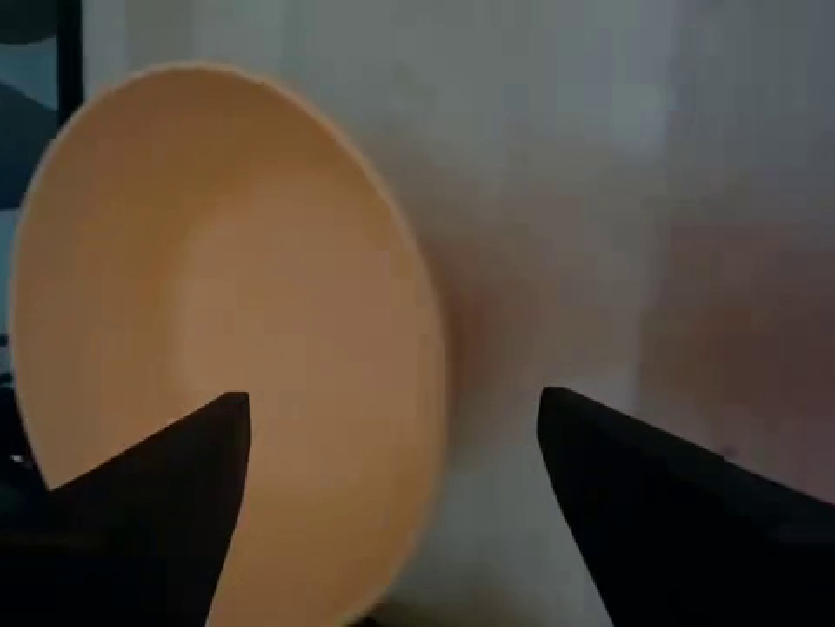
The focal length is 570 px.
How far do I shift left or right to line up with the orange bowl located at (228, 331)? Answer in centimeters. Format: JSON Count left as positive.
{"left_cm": 5.2}

